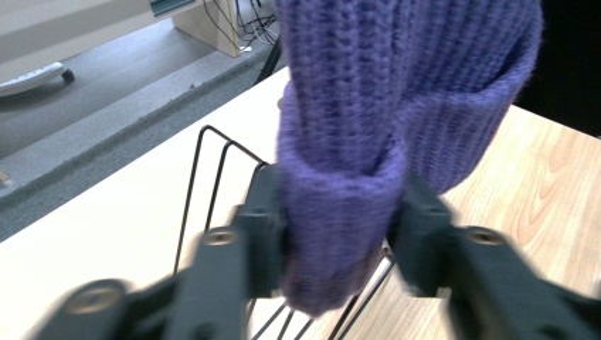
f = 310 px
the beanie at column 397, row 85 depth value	0.07 metres
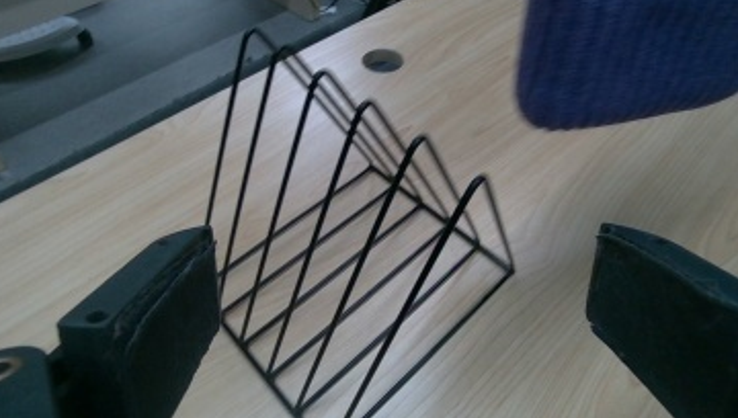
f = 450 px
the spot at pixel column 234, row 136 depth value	0.45 metres
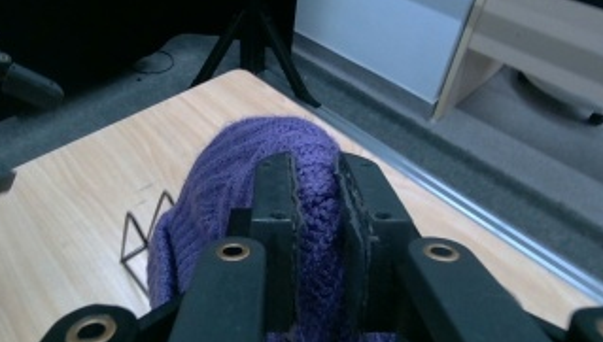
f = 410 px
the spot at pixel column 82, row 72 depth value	1.47 metres
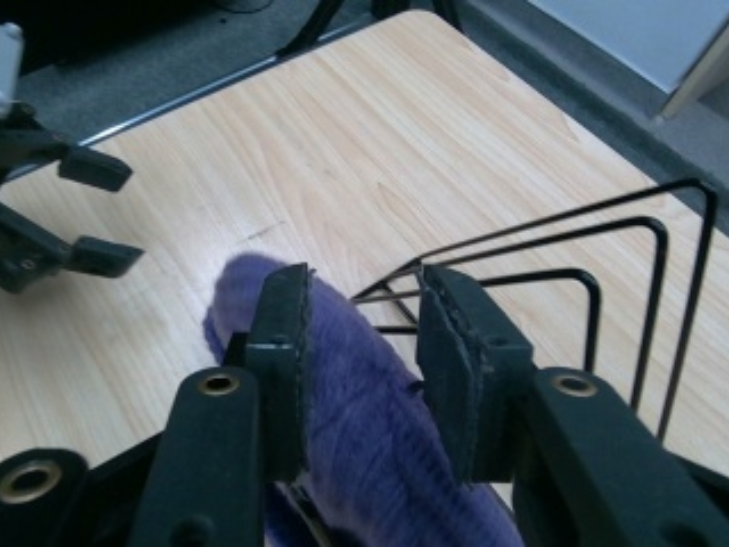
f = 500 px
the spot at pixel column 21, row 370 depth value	0.28 metres
